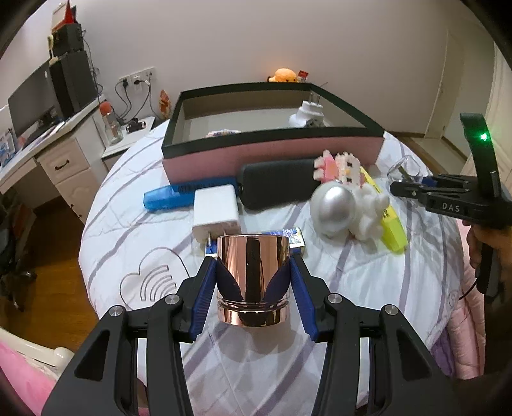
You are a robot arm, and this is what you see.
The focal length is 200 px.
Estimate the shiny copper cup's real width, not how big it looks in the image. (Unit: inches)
roughly 1.6 inches

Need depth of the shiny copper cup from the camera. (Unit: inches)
roughly 3.7 inches

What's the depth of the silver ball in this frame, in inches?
roughly 5.9 inches

